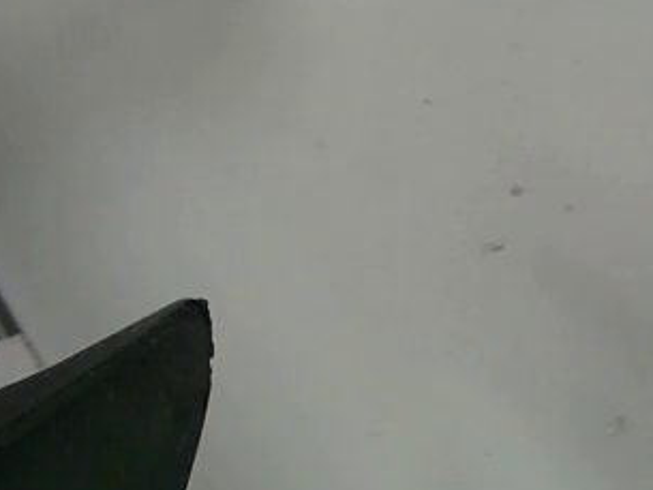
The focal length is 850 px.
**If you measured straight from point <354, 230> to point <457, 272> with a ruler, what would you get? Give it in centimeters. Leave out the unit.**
5.7

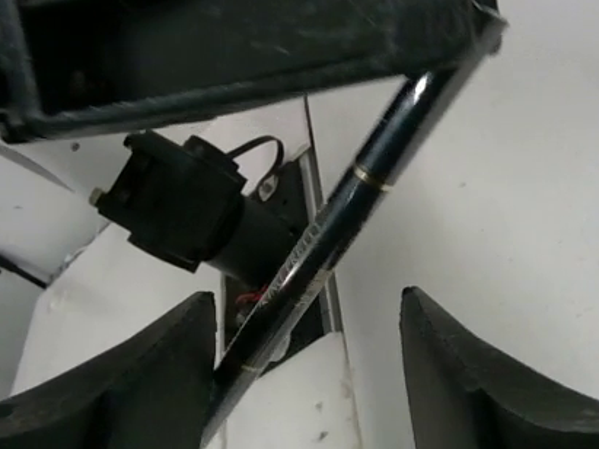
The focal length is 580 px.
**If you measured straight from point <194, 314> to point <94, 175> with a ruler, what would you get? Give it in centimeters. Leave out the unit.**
30.8

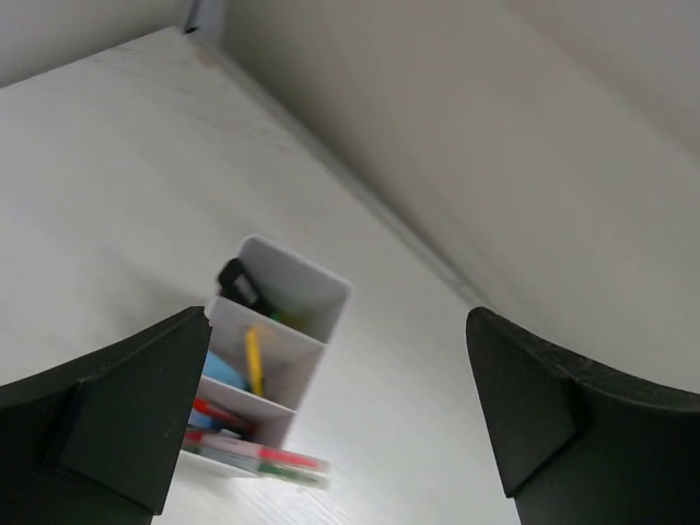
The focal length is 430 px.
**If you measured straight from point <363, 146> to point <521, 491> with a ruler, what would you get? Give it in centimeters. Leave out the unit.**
55.0

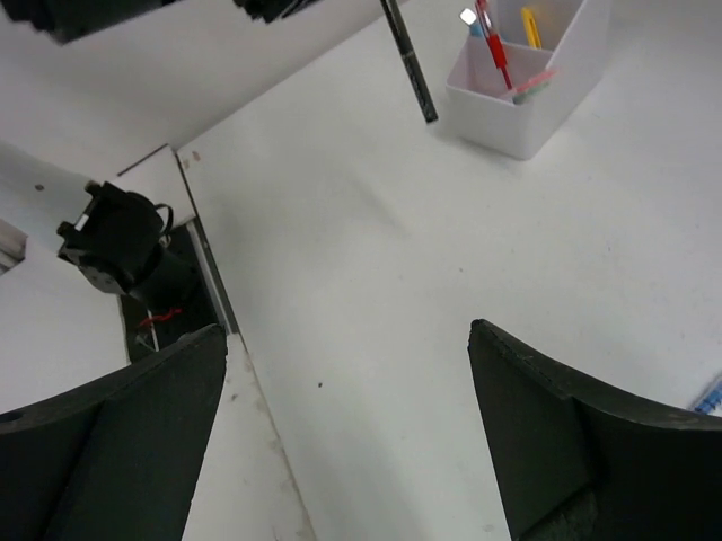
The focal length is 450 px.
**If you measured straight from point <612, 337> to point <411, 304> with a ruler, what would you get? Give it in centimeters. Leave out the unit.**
16.3

